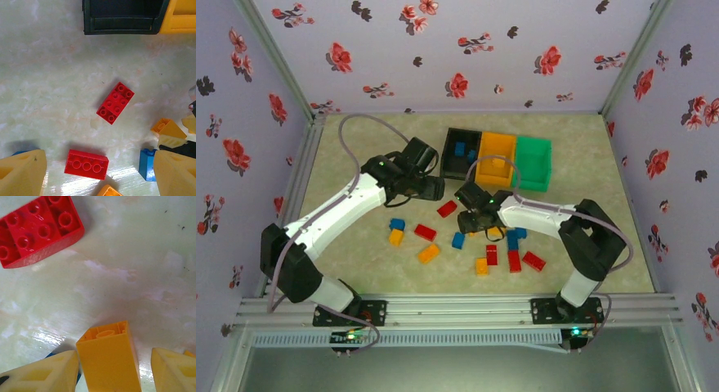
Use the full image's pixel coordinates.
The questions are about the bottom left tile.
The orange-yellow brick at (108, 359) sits 0.004 meters from the gripper's fingertips.
